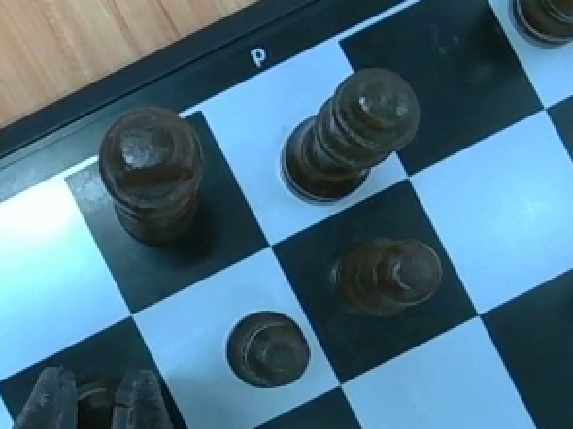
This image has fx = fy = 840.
Pixel (51, 338) is how far from the camera? -> 16.4 centimeters
I want to know how far pixel (486, 63) is from the camera. -> 18.5 centimeters
From this vantage point, how far off is pixel (94, 160)? -> 17.0 centimeters
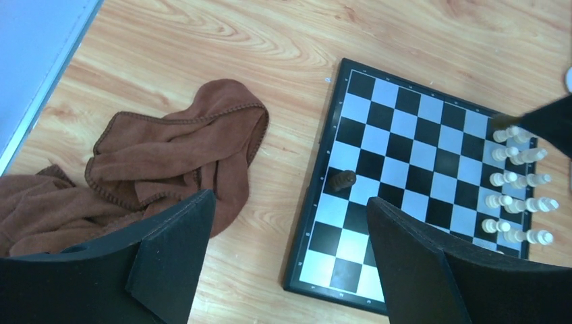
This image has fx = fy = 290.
Pixel (450, 128) is how far from the camera? -> 36.5 centimeters
I want to know how far pixel (109, 308) is from the camera. -> 6.5 centimeters
From this vantage point, how far off is pixel (332, 304)? -> 32.0 centimeters
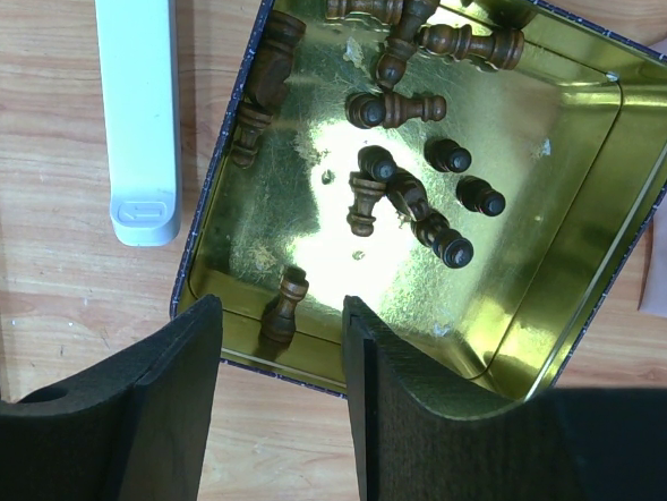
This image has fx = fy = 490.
Pixel (82, 260) is how far from the camera? -> 23.6 centimeters
I want to know how far pixel (176, 40) is from the camera. -> 20.1 centimeters
From this vantage point, how far off is pixel (178, 173)? -> 21.2 centimeters
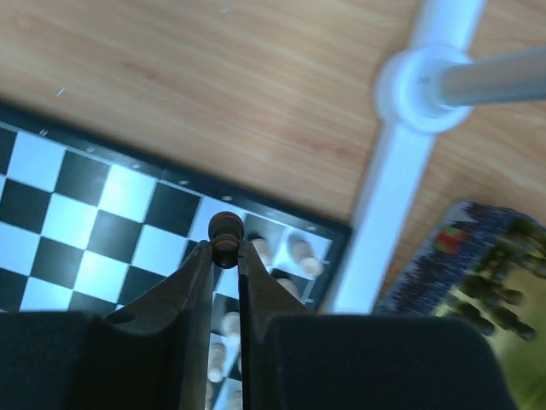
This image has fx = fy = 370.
Pixel (450, 306) is how far from the camera? -> 30.8 centimeters
I want to know how far pixel (333, 181) is from the camera. -> 27.6 centimeters
From this vantage point, how far off is pixel (122, 74)? -> 24.1 centimeters
